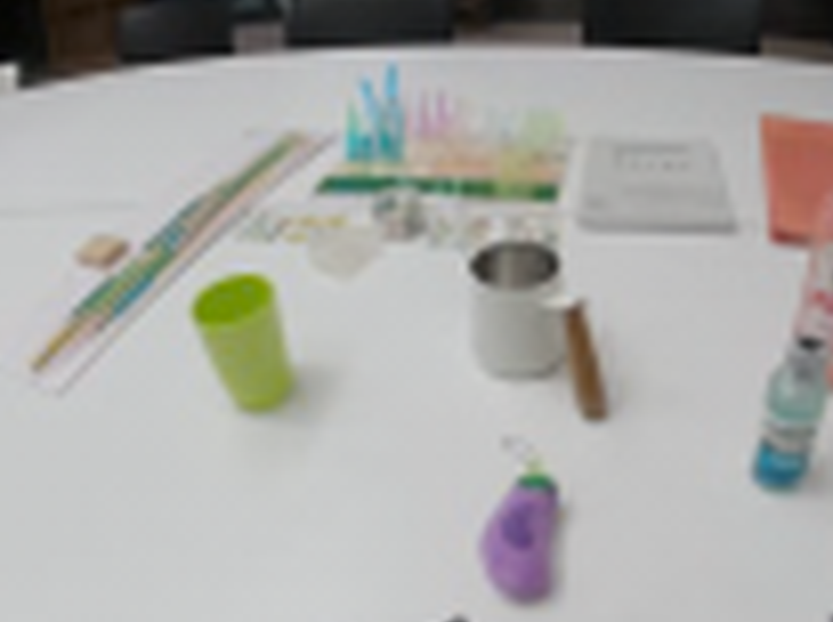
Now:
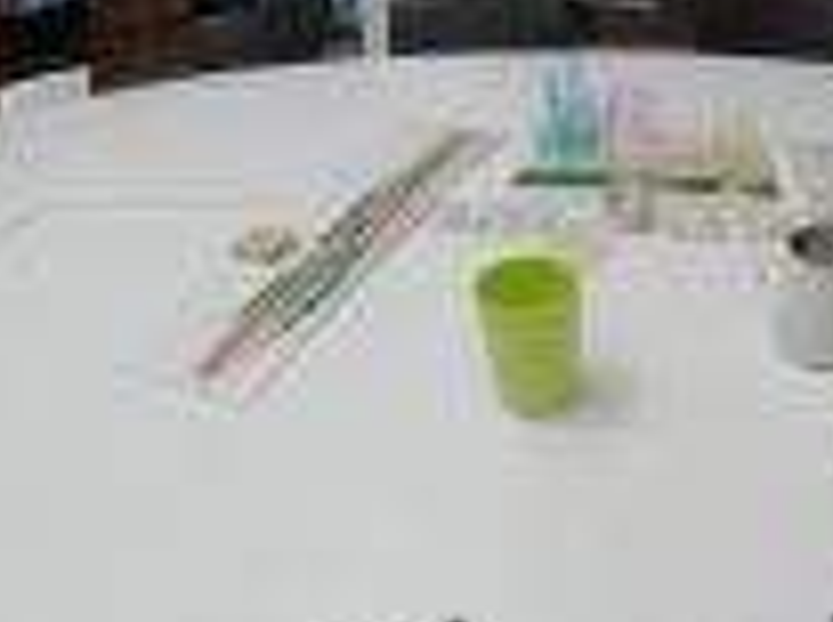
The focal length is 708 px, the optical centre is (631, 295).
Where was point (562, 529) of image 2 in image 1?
[240, 510]
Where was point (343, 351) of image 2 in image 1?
[134, 350]
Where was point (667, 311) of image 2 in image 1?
[396, 317]
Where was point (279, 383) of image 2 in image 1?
[84, 377]
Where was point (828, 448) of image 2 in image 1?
[485, 457]
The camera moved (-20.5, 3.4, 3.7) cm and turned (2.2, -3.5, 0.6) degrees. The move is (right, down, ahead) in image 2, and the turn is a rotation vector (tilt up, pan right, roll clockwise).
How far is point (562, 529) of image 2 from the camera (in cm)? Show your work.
Match in image 1: (240, 510)
Lens distortion: too large to triangulate
Depth ≈ 39.7 cm
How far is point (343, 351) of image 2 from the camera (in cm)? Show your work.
Match in image 1: (134, 350)
Lens distortion: too large to triangulate
Depth ≈ 53.8 cm
